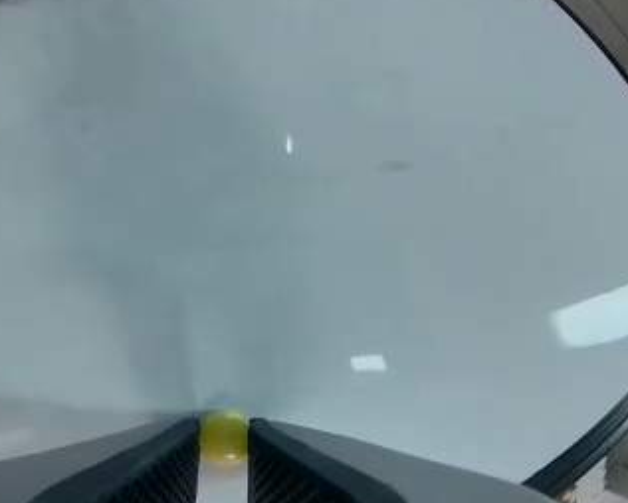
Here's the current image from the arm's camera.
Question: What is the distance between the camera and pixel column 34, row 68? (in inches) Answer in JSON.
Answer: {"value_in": 5.3}

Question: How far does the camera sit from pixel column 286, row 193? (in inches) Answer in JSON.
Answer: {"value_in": 5.0}

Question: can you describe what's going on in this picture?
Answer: a gripper with two dark, textured fingers is holding a small round yellow object at the bottom of the view. behind it is a big, glossy pale surface with a curved dark edge on the right. a few bright reflections show on the surface.

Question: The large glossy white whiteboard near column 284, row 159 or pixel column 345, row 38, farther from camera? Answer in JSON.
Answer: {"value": "pixel column 345, row 38"}

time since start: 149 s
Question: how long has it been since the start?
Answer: it's been 149 seconds since the start.

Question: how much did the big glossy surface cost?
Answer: can't tell its price from a photo.

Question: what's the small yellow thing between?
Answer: the two dark gripper fingers

